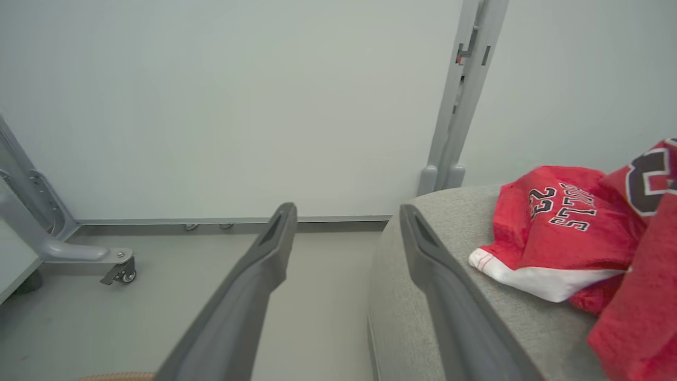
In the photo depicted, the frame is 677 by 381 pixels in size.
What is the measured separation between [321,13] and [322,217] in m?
0.464

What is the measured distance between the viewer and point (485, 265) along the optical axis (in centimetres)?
23.8

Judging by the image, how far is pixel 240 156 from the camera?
593 mm

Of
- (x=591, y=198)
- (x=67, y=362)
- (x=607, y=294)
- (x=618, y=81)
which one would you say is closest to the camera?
(x=607, y=294)

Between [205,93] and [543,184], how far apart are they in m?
0.564

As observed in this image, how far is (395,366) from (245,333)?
11.09 inches

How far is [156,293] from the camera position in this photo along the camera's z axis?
0.596m

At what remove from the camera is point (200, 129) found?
553 millimetres

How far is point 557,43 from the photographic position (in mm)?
483

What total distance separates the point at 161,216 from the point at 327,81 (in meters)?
0.563

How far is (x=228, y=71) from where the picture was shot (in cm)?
48.9

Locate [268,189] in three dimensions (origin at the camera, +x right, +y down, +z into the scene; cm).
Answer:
(-17.5, 0.0, 64.9)

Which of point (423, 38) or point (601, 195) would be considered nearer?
point (601, 195)

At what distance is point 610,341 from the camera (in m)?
0.141

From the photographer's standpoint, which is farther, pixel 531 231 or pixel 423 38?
pixel 423 38

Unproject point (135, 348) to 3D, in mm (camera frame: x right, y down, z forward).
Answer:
(-402, 316, 494)

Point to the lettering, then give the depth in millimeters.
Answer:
[564, 209], 214 millimeters

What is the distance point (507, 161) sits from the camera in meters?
0.635
